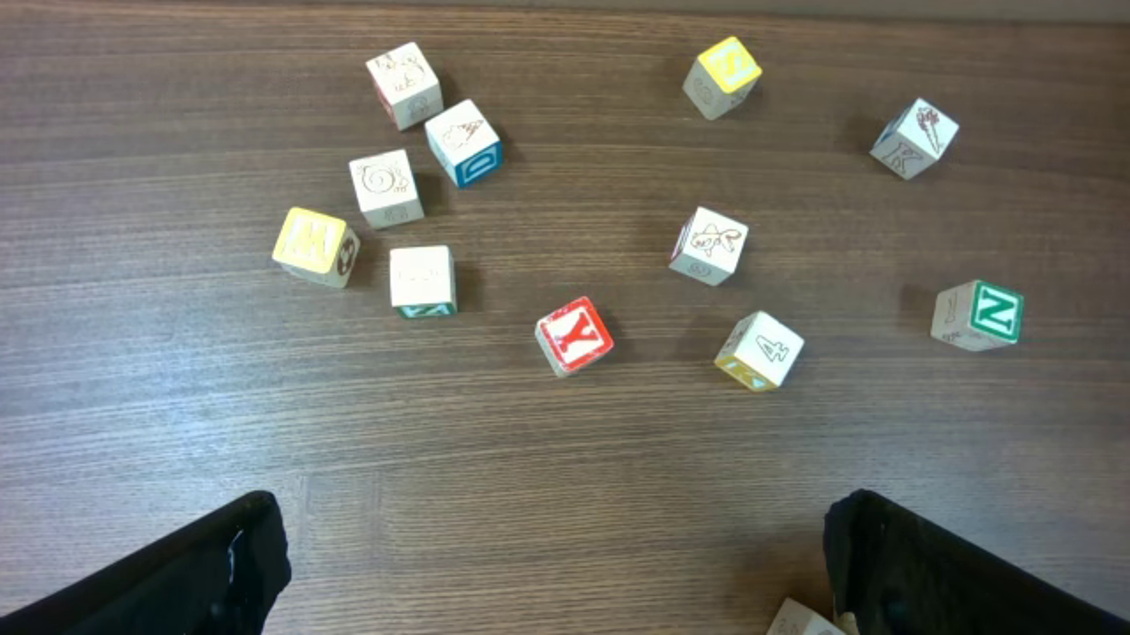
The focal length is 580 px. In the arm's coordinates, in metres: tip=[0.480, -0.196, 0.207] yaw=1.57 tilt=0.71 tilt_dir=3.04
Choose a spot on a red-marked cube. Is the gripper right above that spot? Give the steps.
Red-marked cube: pixel (571, 332)
Spot straight below the gripper: (526, 482)
Gap right in the picture ≈ 0.019 m
Gap up in the picture ≈ 0.074 m
Picture right, in the arm's axes = (cos(yaw), sin(yaw)) = (cos(1.57), sin(1.57)) = (0.001, 1.000)
Picture up, in the arm's axes = (-sin(yaw), cos(yaw)) = (-1.000, 0.001)
Move = gap right * picture right + gap up * picture up = 0.019 * (0.001, 1.000) + 0.074 * (-1.000, 0.001) = (-0.074, 0.019) m
Target = tip + move = (0.480, -0.196) + (-0.074, 0.019) = (0.406, -0.177) m
Distance to move = sqrt((-0.074)^2 + 0.019^2) = 0.076 m
Lined up (within 0.02 m)? 0.076 >= 0.02, so no
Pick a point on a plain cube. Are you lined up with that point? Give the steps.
Plain cube: pixel (712, 237)
Spot straight below the gripper: (526, 482)
Gap right in the picture ≈ 0.096 m
Gap up in the picture ≈ 0.129 m
Picture right, in the arm's axes = (cos(yaw), sin(yaw)) = (cos(1.57), sin(1.57)) = (0.001, 1.000)
Picture up, in the arm's axes = (-sin(yaw), cos(yaw)) = (-1.000, 0.001)
Move = gap right * picture right + gap up * picture up = 0.096 * (0.001, 1.000) + 0.129 * (-1.000, 0.001) = (-0.129, 0.096) m
Target = tip + move = (0.480, -0.196) + (-0.129, 0.096) = (0.351, -0.100) m
Distance to move = sqrt((-0.129)^2 + 0.096^2) = 0.161 m
Lined up (within 0.02 m)? 0.161 >= 0.02, so no
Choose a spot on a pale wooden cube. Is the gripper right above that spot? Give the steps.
Pale wooden cube: pixel (406, 80)
Spot straight below the gripper: (526, 482)
Gap right in the picture ≈ -0.073 m
Gap up in the picture ≈ 0.213 m
Picture right, in the arm's axes = (cos(yaw), sin(yaw)) = (cos(1.57), sin(1.57)) = (0.001, 1.000)
Picture up, in the arm's axes = (-sin(yaw), cos(yaw)) = (-1.000, 0.001)
Move = gap right * picture right + gap up * picture up = -0.073 * (0.001, 1.000) + 0.213 * (-1.000, 0.001) = (-0.213, -0.073) m
Target = tip + move = (0.480, -0.196) + (-0.213, -0.073) = (0.267, -0.269) m
Distance to move = sqrt((-0.213)^2 + (-0.073)^2) = 0.225 m
Lined up (within 0.02 m)? 0.225 >= 0.02, so no
